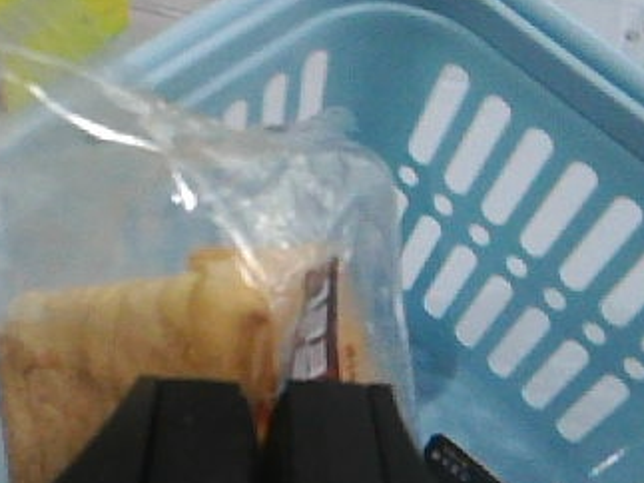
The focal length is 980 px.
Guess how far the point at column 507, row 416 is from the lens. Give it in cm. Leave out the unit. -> 43.2
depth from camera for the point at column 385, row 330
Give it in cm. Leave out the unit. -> 16.5
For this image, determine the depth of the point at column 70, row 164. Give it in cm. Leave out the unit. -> 15.2
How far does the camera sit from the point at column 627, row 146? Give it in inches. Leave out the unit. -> 12.3
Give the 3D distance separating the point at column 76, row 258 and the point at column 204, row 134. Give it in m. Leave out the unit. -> 0.028
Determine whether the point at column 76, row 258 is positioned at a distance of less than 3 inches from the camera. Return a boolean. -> false
